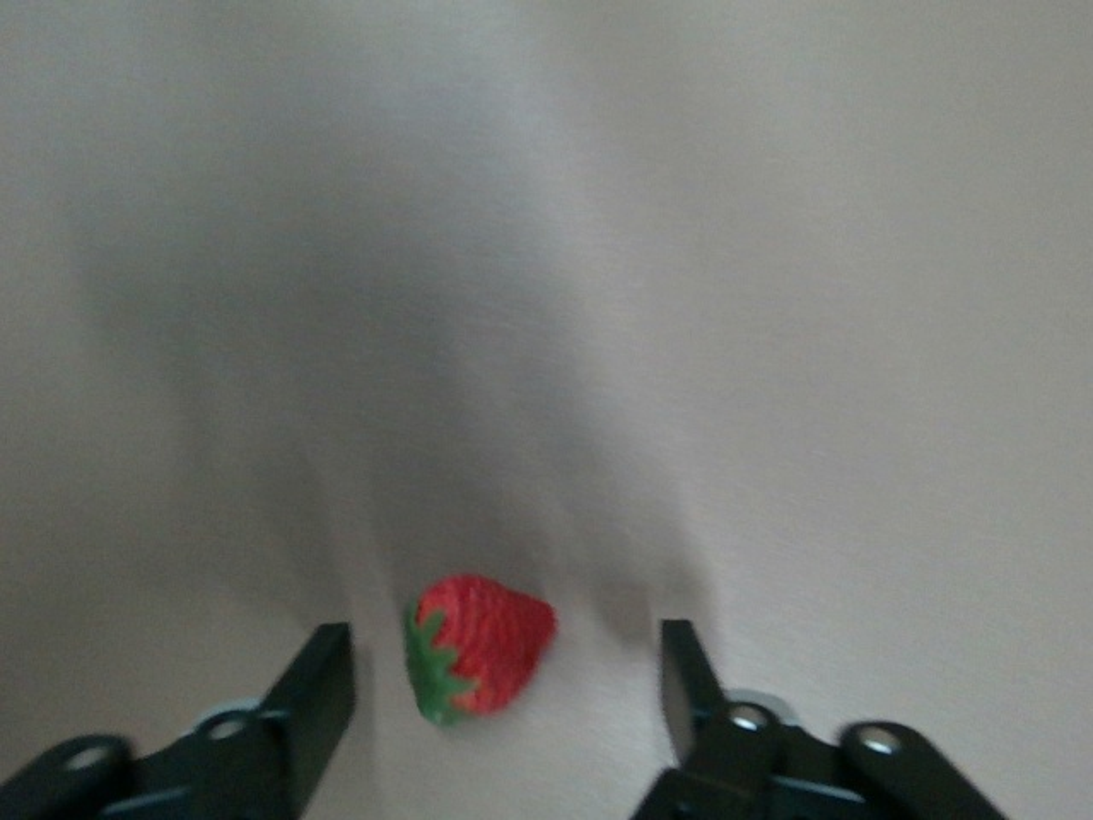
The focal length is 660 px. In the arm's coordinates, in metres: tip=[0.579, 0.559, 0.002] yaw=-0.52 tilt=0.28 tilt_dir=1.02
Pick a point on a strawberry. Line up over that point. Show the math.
Strawberry: at (480, 632)
Where the gripper would land: (507, 653)
Error right in the picture: about -0.005 m
Error up in the picture: about 0.007 m
Picture right, in the arm's axes = (cos(yaw), sin(yaw)) = (cos(-0.52), sin(-0.52)) = (0.868, -0.497)
Picture up, in the arm's axes = (-sin(yaw), cos(yaw)) = (0.497, 0.868)
Move = error right * picture right + error up * picture up = -0.005 * (0.868, -0.497) + 0.007 * (0.497, 0.868) = (-0.001, 0.009) m
New position = tip + move = (0.579, 0.559) + (-0.001, 0.009) = (0.578, 0.568) m
Distance to move = sqrt((-0.001)^2 + 0.009^2) = 0.009 m
Lined up before moving (within 0.02 m)? 0.009 < 0.02, so yes
